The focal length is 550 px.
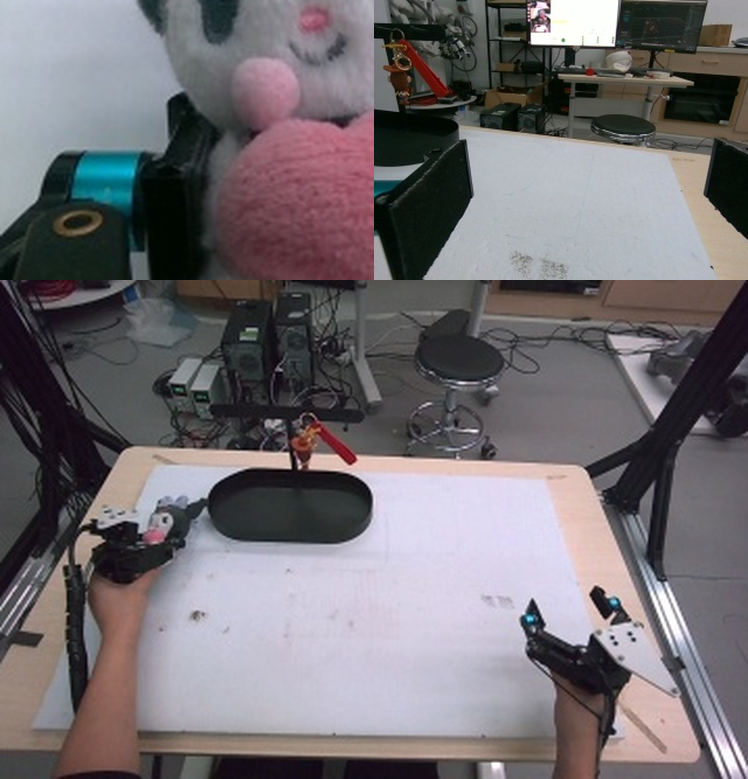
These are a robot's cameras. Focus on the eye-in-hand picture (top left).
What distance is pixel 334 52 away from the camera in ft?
0.208

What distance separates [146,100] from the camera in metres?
0.162

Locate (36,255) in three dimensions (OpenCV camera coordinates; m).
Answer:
(-0.017, 0.013, 0.068)

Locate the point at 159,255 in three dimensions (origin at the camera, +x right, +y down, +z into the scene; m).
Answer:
(-0.003, 0.016, 0.081)

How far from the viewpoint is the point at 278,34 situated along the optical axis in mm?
65

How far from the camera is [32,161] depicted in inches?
5.98

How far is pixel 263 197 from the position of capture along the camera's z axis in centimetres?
6.3

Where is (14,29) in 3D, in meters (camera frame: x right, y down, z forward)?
(-0.053, -0.035, 0.181)

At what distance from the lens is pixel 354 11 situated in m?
0.062

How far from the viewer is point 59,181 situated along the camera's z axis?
3.43 inches

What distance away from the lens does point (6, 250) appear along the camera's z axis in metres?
0.077

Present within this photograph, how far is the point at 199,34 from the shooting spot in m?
0.072

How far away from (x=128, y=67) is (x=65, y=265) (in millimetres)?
110
